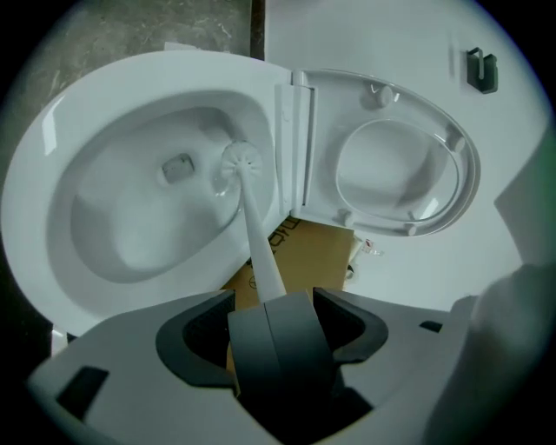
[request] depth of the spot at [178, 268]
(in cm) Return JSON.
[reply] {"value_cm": 21.4}
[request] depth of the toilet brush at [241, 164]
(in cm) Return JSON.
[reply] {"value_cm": 20.7}
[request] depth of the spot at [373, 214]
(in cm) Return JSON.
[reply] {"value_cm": 33.8}
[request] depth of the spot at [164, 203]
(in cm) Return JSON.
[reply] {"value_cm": 29.3}
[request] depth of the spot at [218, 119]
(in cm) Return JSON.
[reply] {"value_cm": 23.5}
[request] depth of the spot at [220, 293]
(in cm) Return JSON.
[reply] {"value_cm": 9.5}
